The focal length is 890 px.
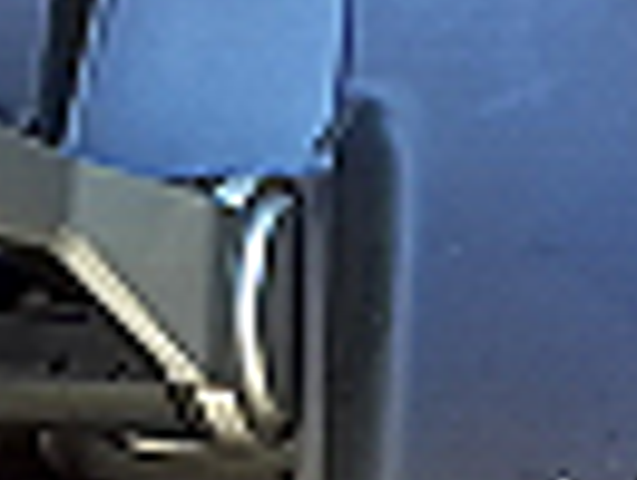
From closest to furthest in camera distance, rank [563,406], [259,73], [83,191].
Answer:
1. [83,191]
2. [563,406]
3. [259,73]

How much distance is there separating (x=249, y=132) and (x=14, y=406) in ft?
0.62

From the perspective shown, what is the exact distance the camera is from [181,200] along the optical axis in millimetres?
345

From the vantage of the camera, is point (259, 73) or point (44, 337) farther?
point (259, 73)

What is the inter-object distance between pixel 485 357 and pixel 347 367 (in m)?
0.06

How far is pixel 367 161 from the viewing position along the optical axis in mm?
429

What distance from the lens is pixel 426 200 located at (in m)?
0.42

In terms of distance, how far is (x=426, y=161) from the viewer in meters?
0.42

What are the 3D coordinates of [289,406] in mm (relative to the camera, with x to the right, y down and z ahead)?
(-13, 72, 378)

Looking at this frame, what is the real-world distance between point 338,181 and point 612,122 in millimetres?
128

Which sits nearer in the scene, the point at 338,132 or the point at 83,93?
the point at 338,132

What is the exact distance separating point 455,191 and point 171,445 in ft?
0.58

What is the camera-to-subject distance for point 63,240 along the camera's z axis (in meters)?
0.30

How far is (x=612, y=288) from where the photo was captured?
1.265 feet

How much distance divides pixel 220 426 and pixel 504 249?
150 mm

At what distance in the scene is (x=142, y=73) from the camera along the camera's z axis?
1.751 feet

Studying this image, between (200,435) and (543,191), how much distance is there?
0.19 metres

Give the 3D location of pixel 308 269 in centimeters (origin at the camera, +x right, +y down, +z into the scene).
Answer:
(-0.5, 1.3, 39.2)

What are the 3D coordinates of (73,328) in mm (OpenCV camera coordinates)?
(-92, 33, 328)

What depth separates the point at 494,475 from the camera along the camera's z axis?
1.220 ft

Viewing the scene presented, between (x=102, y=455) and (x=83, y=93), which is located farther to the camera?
(x=83, y=93)

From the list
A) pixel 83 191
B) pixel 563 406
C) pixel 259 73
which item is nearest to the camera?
pixel 83 191

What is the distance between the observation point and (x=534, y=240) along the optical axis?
1.309 feet
